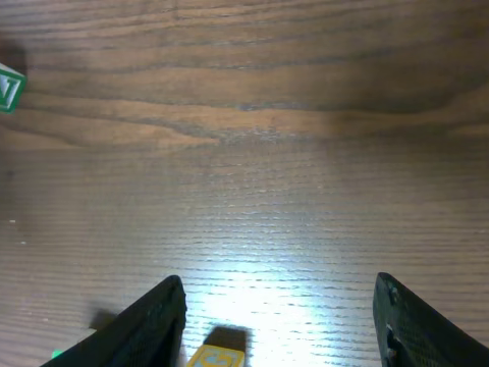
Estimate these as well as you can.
Lining my fingers up with the green-faced block @ (1, 85) takes a sideways move of 0.188 m to the left.
In this camera frame, the fingers aim at the green-faced block @ (1, 85) once they move up.
